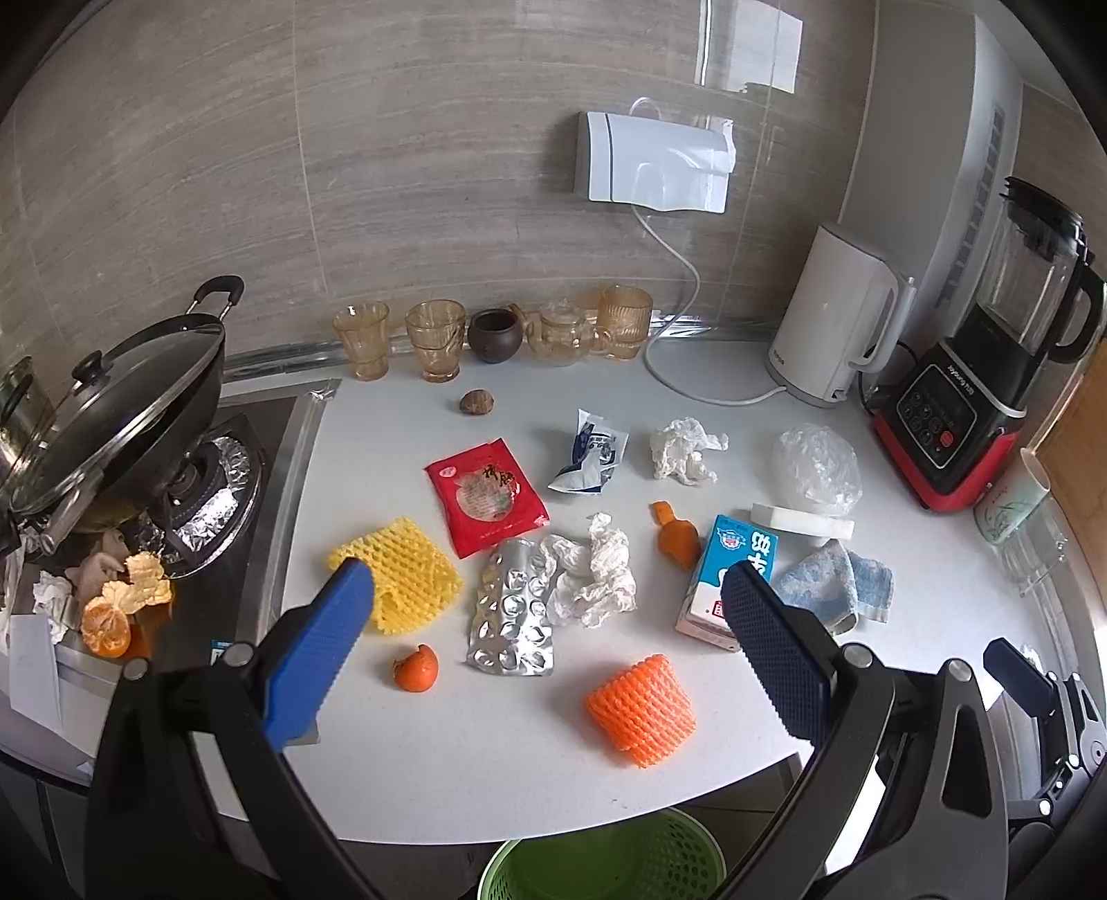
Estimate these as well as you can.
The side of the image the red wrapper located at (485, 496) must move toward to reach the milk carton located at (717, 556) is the right.
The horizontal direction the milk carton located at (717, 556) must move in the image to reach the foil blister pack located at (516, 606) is left.
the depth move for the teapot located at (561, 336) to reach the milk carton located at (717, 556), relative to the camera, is closer
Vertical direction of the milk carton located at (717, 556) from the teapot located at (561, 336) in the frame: down
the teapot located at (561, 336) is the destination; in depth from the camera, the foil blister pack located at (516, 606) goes farther
